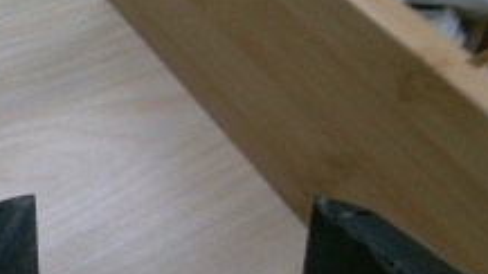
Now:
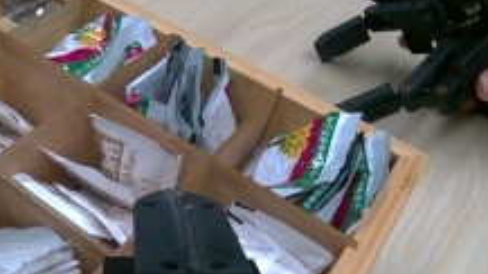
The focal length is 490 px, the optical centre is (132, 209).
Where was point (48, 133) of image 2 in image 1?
out of view
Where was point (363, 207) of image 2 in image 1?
out of view
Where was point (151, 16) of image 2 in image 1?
out of view
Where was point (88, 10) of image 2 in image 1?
out of view
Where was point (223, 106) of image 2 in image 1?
out of view
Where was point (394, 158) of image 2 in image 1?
out of view
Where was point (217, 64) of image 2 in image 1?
out of view
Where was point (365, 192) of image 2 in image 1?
out of view
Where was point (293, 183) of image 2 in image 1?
out of view
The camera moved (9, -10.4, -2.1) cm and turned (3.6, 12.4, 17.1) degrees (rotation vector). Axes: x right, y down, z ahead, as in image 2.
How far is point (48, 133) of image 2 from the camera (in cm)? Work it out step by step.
Same point in image 1: out of view, so can't triangulate
Depth by eye ≈ 23.1 cm
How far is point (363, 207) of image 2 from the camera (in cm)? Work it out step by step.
Same point in image 1: out of view, so can't triangulate
Depth by eye ≈ 21.4 cm
